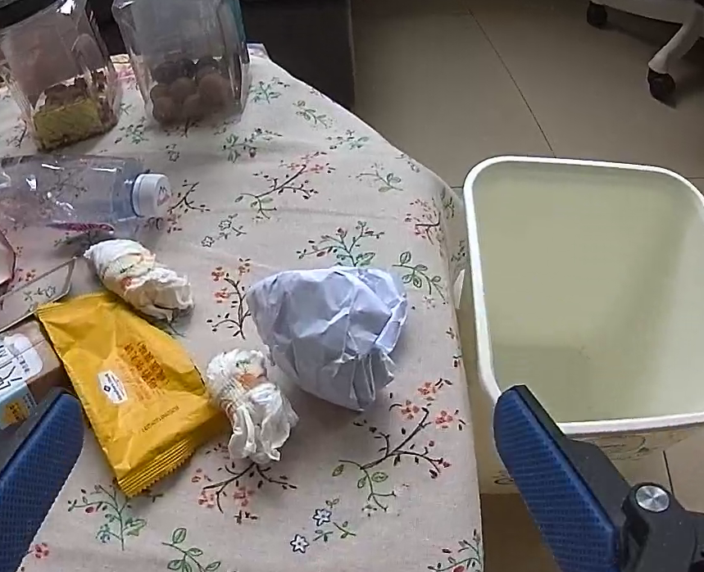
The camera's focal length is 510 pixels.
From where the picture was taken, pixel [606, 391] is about 450 mm away.
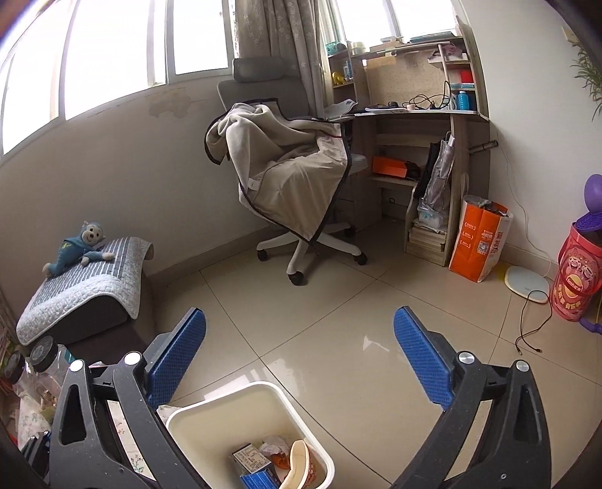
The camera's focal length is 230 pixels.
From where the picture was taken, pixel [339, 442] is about 411 mm away.
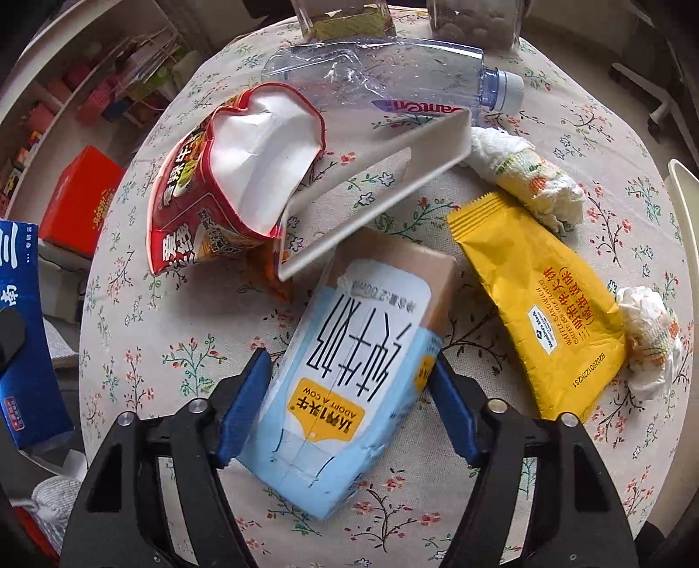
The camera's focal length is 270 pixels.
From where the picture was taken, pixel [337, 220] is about 147 mm away.
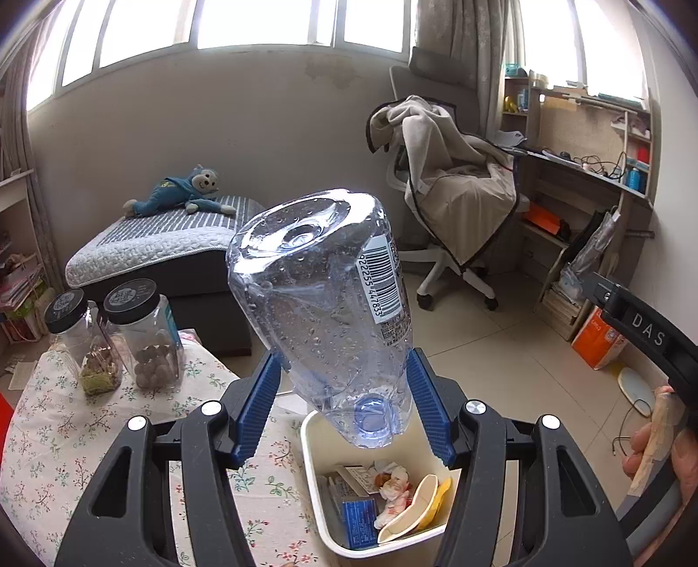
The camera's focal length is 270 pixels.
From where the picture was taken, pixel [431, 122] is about 732 mm away.
